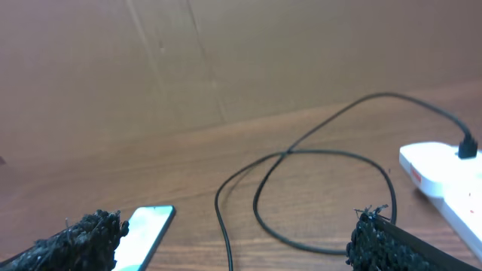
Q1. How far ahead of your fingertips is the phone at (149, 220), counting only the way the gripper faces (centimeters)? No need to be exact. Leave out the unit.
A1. 22

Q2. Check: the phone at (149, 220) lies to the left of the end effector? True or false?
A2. True.

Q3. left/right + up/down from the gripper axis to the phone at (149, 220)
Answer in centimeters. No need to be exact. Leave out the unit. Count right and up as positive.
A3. [-14, -21]

